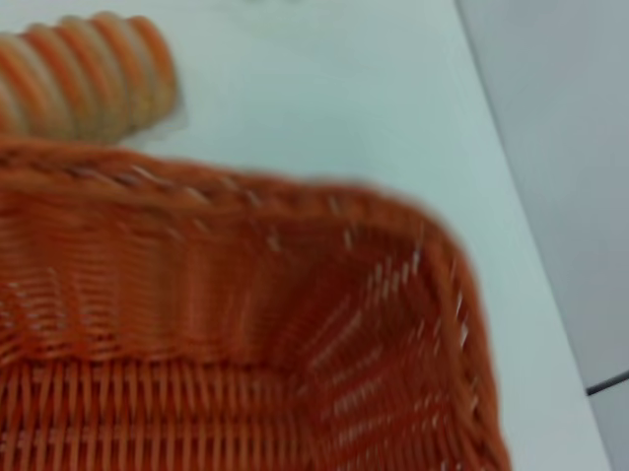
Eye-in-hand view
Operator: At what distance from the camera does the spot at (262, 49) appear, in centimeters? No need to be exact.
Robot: 37 centimeters
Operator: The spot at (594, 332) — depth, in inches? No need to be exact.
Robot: 13 inches
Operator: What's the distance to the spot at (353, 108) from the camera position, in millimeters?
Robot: 379 millimeters
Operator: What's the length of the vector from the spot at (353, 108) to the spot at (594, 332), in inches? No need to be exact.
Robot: 8 inches
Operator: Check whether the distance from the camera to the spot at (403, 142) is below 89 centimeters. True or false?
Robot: true
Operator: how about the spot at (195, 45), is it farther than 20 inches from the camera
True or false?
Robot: false
